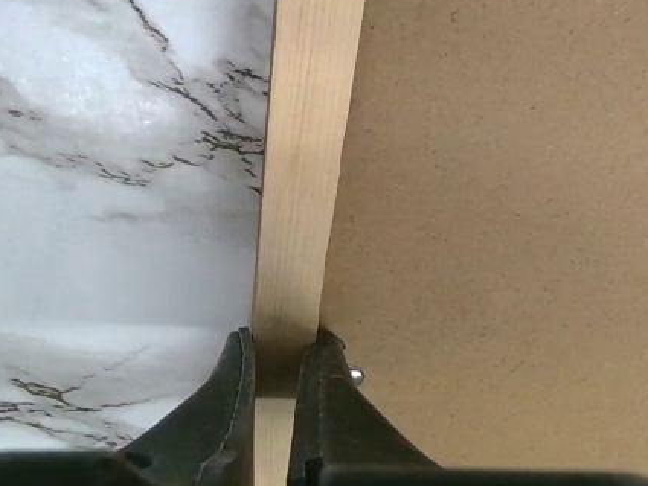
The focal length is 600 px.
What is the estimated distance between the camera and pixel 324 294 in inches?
6.01

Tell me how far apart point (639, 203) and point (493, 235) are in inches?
1.40

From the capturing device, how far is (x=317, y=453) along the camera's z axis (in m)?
0.08

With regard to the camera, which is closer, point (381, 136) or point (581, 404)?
point (381, 136)

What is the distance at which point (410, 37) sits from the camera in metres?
0.12

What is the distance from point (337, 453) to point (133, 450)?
0.03 meters

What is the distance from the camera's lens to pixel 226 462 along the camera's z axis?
0.234 ft

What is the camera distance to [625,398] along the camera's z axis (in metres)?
0.17

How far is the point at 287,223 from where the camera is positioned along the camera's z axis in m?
0.12

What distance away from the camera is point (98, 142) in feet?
0.43

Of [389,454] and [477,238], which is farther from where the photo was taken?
[477,238]

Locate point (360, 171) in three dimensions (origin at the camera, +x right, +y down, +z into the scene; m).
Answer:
(0.008, -0.016, 0.136)

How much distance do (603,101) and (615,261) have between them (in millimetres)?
43

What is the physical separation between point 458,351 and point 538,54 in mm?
78

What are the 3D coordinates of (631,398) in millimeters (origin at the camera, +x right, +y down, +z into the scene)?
(92, 46, 175)

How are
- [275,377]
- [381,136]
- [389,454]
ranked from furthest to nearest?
1. [381,136]
2. [275,377]
3. [389,454]

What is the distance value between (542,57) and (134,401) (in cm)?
13.8

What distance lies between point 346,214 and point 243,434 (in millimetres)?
68

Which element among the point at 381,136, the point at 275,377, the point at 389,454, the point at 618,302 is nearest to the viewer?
the point at 389,454

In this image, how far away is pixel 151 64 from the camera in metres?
0.12

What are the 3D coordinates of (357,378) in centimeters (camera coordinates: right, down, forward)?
(0.9, 3.8, 16.5)

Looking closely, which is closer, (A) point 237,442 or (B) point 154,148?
(A) point 237,442

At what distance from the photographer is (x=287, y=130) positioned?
0.12 metres
